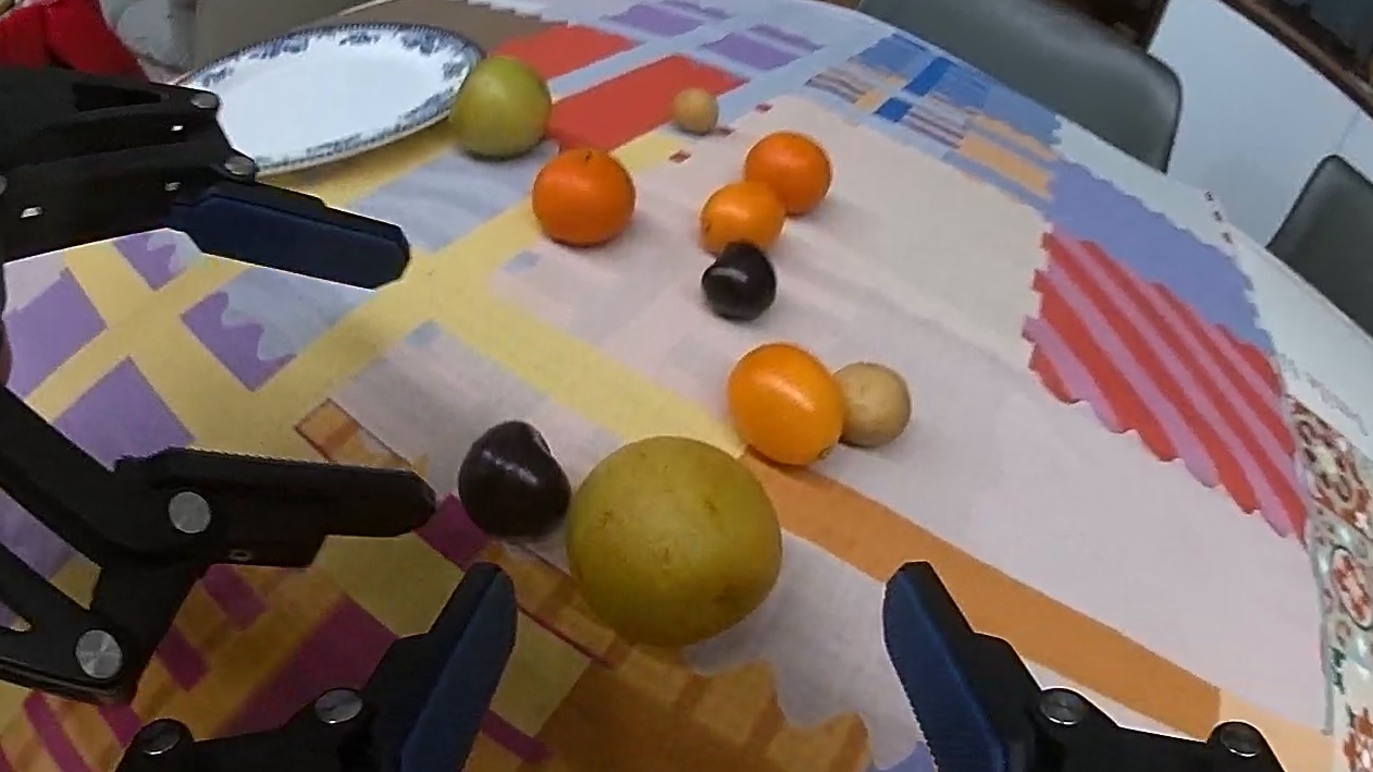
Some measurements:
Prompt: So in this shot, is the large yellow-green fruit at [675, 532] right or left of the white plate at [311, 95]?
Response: right

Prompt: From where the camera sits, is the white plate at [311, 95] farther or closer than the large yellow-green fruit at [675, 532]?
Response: farther

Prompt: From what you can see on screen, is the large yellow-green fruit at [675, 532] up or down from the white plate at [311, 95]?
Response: down

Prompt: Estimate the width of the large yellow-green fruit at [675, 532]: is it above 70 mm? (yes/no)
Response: no

